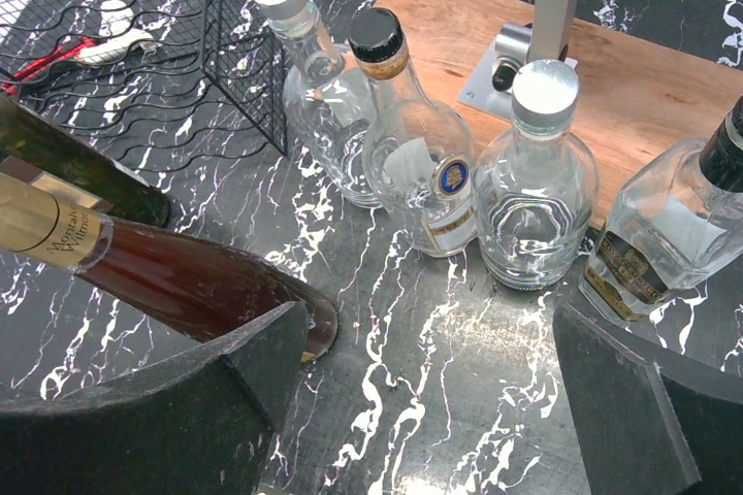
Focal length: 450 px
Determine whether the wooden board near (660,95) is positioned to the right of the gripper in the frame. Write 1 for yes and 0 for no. 1
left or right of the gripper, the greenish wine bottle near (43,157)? left
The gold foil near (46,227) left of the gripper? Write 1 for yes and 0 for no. 1
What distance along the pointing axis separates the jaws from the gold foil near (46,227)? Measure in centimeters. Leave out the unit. 4.6
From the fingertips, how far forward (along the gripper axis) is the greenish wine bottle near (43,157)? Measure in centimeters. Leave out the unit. 23.0
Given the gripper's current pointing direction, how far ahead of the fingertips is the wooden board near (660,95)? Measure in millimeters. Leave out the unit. 338
